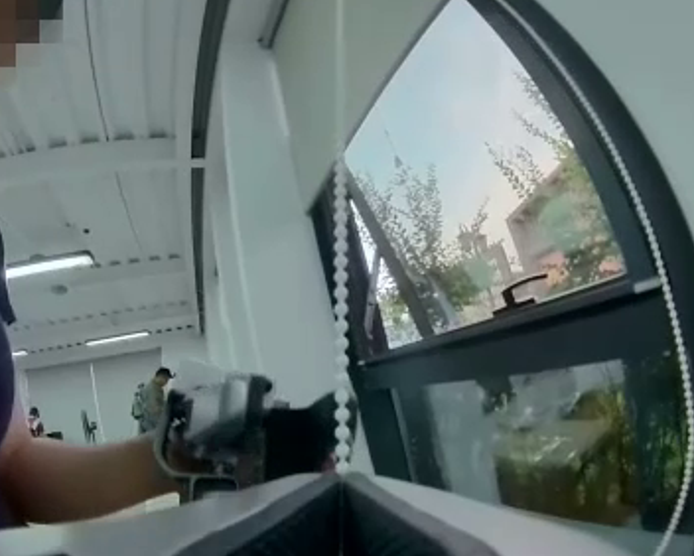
In this image, the depth of pixel (361,164) is roughly 96.2 cm.
The camera is separated from pixel (168,247) by 307.5 cm.
Weighing pixel (472,454) against pixel (572,298) for camera distance, the nearer is pixel (572,298).
